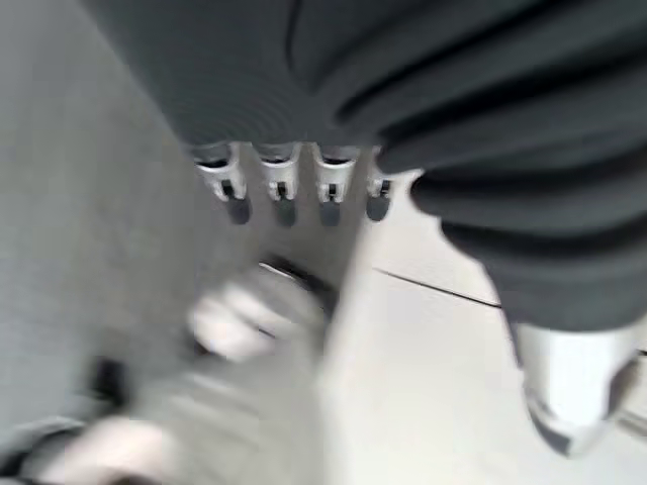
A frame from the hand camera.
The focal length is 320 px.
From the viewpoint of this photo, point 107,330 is 25.3 in away.
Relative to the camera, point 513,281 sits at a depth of 2.5 in.
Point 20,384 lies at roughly 25.8 in from the camera.
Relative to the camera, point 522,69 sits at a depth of 1.8 in.
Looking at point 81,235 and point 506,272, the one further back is point 81,235.
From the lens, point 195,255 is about 24.8 in away.
